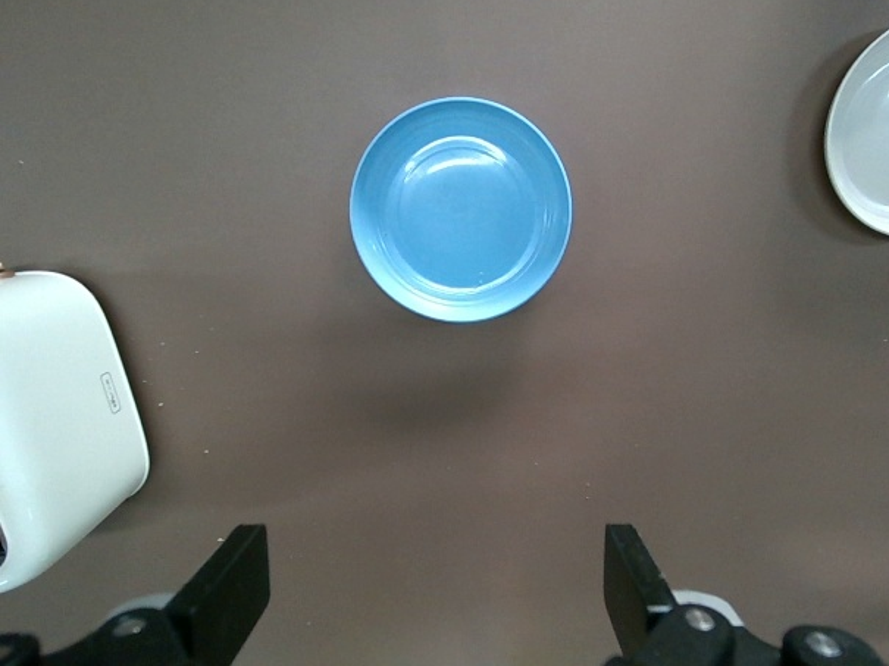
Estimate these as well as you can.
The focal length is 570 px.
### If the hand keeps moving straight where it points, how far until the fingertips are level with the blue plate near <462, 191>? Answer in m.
approx. 0.375 meters

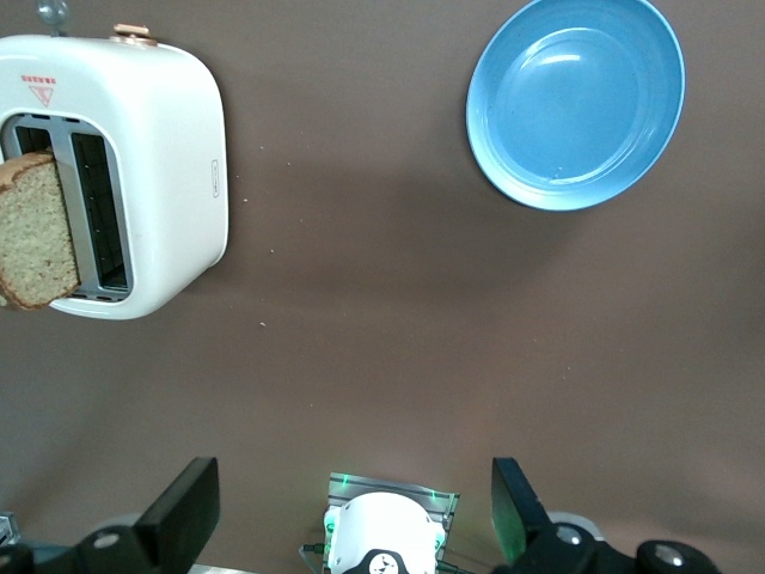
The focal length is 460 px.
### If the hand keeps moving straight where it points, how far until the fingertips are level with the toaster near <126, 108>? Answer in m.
approx. 0.184 meters

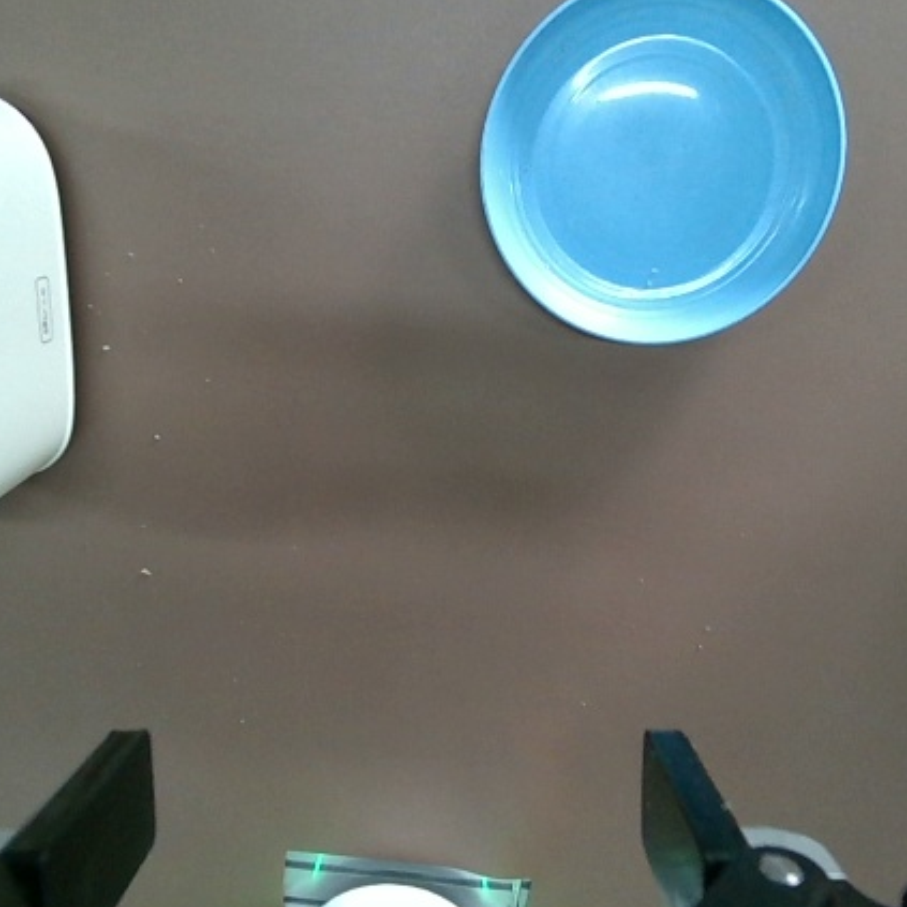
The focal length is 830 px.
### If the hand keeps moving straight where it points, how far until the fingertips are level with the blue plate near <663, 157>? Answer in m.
approx. 0.325 meters

